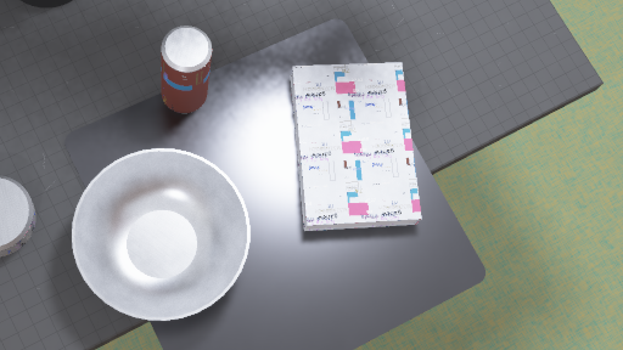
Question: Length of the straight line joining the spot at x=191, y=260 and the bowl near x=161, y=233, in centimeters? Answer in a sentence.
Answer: The distance from the spot at x=191, y=260 to the bowl near x=161, y=233 is 4.5 cm.

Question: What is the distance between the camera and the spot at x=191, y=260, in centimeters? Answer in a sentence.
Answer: In camera coordinates, the spot at x=191, y=260 has a depth of 117.3 cm.

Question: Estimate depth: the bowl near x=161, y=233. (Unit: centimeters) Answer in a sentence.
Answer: The range from the camera to the bowl near x=161, y=233 is 117.7 cm.

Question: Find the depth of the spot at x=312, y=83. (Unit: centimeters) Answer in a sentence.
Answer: From the viewpoint of this photo, the spot at x=312, y=83 is 122.8 cm away.

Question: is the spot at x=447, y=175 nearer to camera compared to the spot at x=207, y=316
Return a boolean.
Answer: false

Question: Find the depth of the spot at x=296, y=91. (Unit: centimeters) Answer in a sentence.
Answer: The distance between the lens and the spot at x=296, y=91 is 122.2 cm.

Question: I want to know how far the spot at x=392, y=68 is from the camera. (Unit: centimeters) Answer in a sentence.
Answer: The camera sees the spot at x=392, y=68 at a depth of 124.7 cm.

